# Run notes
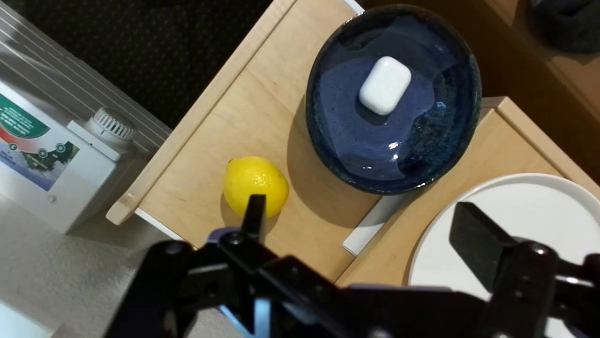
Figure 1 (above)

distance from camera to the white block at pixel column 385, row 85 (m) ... 0.369
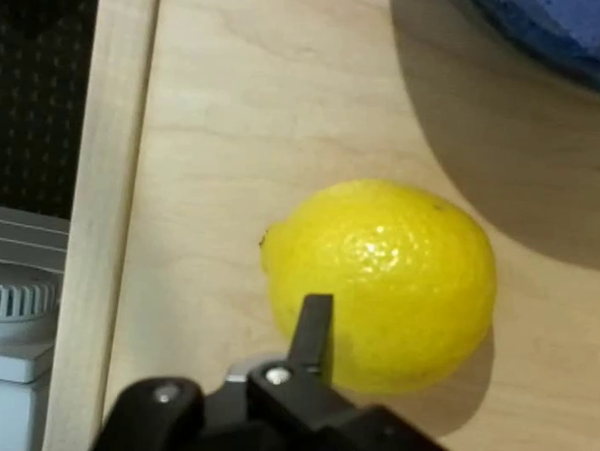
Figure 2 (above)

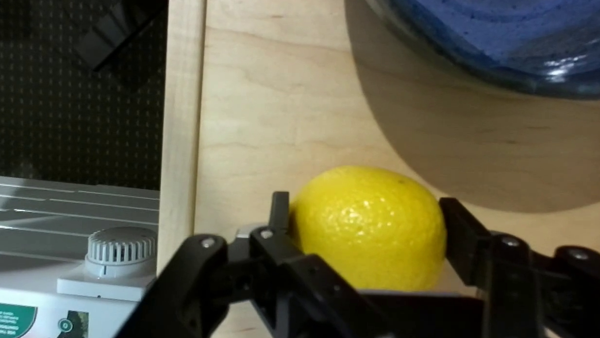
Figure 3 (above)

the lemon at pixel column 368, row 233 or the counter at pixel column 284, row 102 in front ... lemon
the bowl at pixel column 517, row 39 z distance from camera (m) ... 0.156
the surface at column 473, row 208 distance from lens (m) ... 0.200
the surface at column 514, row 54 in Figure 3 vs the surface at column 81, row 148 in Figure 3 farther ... surface at column 81, row 148 in Figure 3
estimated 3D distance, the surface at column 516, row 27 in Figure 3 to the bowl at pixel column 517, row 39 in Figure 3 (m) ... 0.005
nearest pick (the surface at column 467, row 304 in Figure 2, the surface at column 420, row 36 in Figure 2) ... surface at column 467, row 304 in Figure 2
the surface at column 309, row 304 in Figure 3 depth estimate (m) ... 0.084
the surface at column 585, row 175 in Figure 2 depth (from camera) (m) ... 0.224
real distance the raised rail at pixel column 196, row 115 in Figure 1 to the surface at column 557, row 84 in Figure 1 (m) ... 0.433
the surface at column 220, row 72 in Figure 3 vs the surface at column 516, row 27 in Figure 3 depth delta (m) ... 0.036
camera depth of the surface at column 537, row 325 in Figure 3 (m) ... 0.076
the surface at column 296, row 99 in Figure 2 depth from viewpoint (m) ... 0.228
